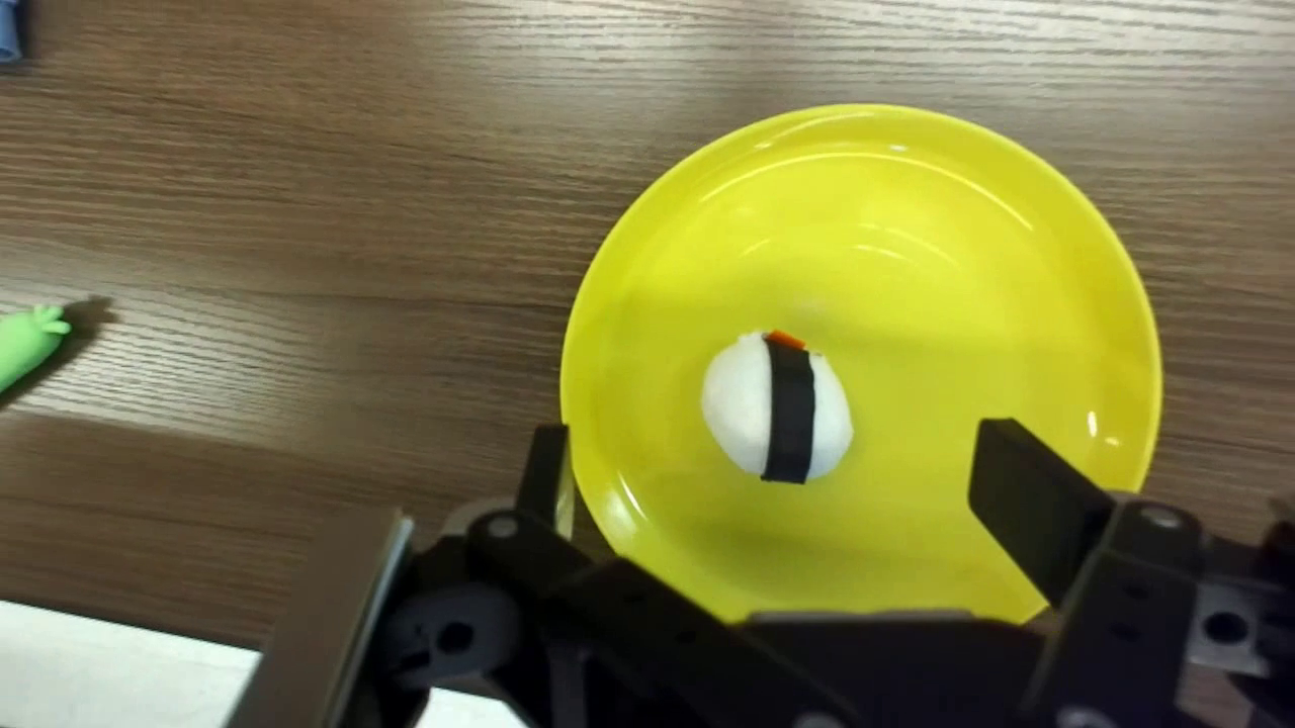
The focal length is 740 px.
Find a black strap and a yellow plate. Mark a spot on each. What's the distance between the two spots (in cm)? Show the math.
Black strap: at (791, 412), depth ≈ 23.2 cm
Yellow plate: at (931, 304), depth ≈ 24.8 cm
Offset in the image plane ≈ 6.1 cm
Depth offset = 24.8 - 23.2 = 1.6 cm
Distance = sqrt(offset in the image plane^2 + depth offset^2) = sqrt(6.1^2 + 1.6^2) = 6.3 cm
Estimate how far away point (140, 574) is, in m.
0.325
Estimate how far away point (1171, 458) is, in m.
0.247
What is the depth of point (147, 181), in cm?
28.9
